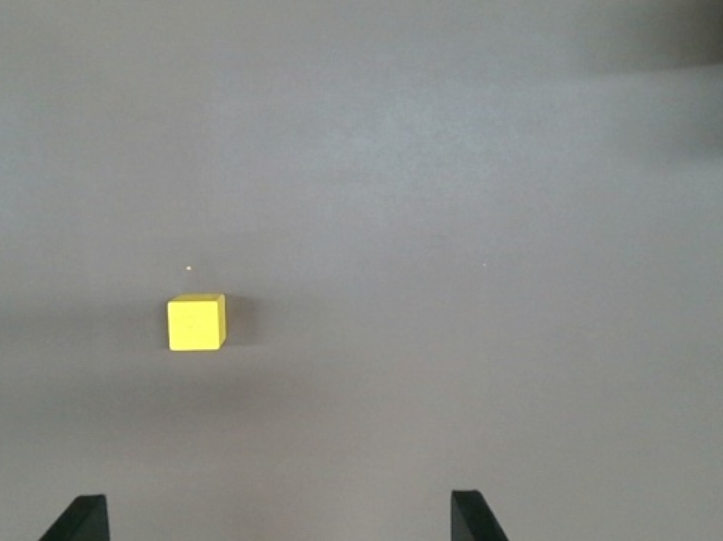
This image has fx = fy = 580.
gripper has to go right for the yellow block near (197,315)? no
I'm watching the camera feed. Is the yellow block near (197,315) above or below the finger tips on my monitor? above
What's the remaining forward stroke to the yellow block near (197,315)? 40 cm
